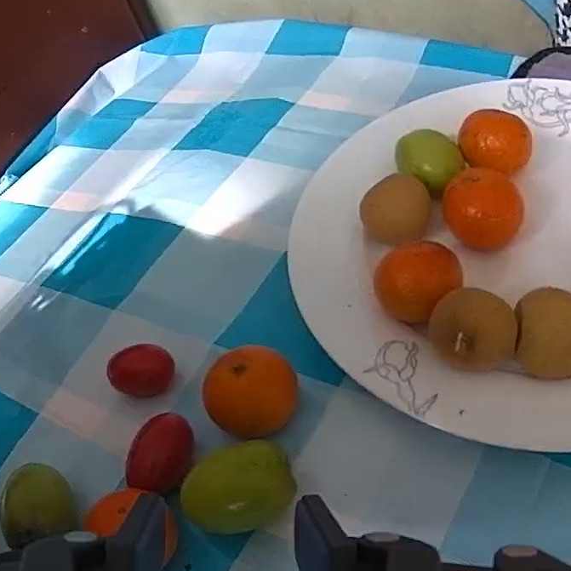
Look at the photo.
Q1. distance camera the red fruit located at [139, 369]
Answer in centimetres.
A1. 24.0 centimetres

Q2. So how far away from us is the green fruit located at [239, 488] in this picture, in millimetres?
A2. 186 millimetres

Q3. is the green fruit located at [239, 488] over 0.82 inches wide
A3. yes

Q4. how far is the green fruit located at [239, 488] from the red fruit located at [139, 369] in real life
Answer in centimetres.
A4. 7.4 centimetres

